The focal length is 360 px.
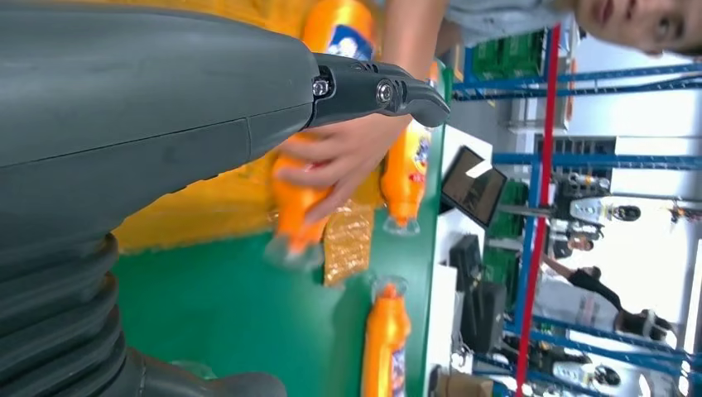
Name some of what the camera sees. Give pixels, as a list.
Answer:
- far-middle bottle (385, 339)

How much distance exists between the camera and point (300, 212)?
409 millimetres

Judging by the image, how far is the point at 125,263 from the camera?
28.5 cm

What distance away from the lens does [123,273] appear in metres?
0.285

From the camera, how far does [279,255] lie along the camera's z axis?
0.438 m

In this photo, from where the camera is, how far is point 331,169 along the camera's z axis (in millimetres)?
384
